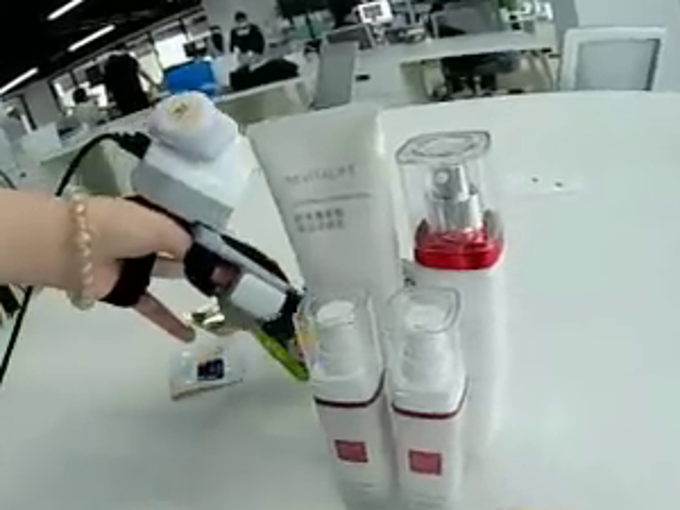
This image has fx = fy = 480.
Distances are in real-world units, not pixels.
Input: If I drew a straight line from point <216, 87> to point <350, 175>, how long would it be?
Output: approx. 2889 millimetres
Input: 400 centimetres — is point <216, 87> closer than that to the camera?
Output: yes
